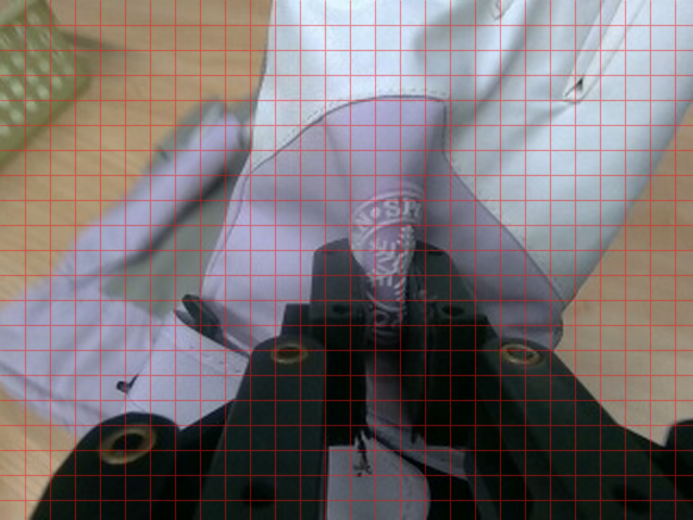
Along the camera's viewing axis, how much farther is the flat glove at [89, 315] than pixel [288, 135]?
14.8 cm.
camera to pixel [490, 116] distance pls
9.3 cm.
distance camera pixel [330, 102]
8.8 cm.
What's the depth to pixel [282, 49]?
9.6 cm.
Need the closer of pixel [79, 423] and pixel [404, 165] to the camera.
Pixel [404, 165].
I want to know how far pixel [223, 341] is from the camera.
13.3 cm.
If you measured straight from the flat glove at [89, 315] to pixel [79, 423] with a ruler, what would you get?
5.6 cm.
